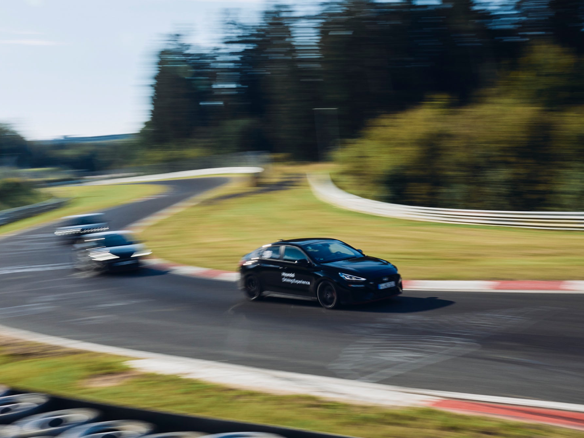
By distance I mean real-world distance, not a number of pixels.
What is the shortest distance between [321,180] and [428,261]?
25039 mm

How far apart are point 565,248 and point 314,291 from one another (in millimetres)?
9203

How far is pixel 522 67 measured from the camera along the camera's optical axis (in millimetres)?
34718

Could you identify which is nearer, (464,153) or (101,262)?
(101,262)

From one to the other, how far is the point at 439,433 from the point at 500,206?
2492 centimetres

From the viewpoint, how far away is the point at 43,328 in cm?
1228

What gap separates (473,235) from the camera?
21.4 metres

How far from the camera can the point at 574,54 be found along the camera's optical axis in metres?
49.6

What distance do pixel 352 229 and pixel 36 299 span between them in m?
13.2

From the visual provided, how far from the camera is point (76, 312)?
13.7 m

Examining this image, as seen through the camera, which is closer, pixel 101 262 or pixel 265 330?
pixel 265 330

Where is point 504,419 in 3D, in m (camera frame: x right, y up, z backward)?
(2.10, -1.97, -6.05)

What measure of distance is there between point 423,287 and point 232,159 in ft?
190

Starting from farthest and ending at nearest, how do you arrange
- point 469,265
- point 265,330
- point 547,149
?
point 547,149
point 469,265
point 265,330

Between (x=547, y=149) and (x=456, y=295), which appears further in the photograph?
(x=547, y=149)

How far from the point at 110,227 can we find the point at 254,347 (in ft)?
79.5

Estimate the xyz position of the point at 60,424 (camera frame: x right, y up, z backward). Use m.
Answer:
(-2.23, -1.98, -5.85)

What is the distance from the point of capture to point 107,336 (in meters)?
11.2

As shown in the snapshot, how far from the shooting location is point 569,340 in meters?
8.83

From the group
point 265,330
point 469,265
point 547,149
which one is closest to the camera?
point 265,330

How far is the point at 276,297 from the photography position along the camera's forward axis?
14.0m

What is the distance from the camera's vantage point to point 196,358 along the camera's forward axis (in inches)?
364

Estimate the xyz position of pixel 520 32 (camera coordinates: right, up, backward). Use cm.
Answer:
(2585, 2110, -6937)
